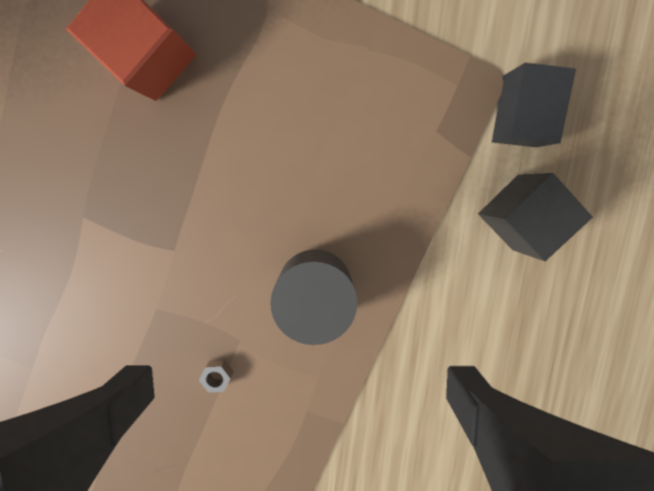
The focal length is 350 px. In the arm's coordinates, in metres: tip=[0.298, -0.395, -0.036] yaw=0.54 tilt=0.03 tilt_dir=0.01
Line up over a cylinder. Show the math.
Cylinder: pixel (314, 298)
Going straight down, the gripper lands at: (307, 312)
Offset right in the picture: about 0.004 m
Offset up in the picture: about 0.007 m
Picture right, in the arm's axes = (cos(yaw), sin(yaw)) = (cos(0.54), sin(0.54)) = (0.858, 0.514)
Picture up, in the arm's axes = (-sin(yaw), cos(yaw)) = (-0.514, 0.858)
Move = offset right * picture right + offset up * picture up = 0.004 * (0.858, 0.514) + 0.007 * (-0.514, 0.858) = (0.000, 0.008) m
New position = tip + move = (0.298, -0.395) + (0.000, 0.008) = (0.298, -0.387) m
Distance to move = sqrt(0.000^2 + 0.008^2) = 0.008 m
Lined up already (within 0.02 m)? 0.008 < 0.02, so yes
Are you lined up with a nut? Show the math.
Nut: pixel (214, 383)
Going straight down, the gripper lands at: (307, 312)
Offset right in the picture: about -0.058 m
Offset up in the picture: about -0.055 m
Picture right, in the arm's axes = (cos(yaw), sin(yaw)) = (cos(0.54), sin(0.54)) = (0.858, 0.514)
Picture up, in the arm's axes = (-sin(yaw), cos(yaw)) = (-0.514, 0.858)
Move = offset right * picture right + offset up * picture up = -0.058 * (0.858, 0.514) + (-0.055) * (-0.514, 0.858) = (-0.021, -0.077) m
New position = tip + move = (0.298, -0.395) + (-0.021, -0.077) = (0.277, -0.472) m
Distance to move = sqrt((-0.021)^2 + (-0.077)^2) = 0.080 m
Lined up (within 0.02 m)? 0.080 >= 0.02, so no
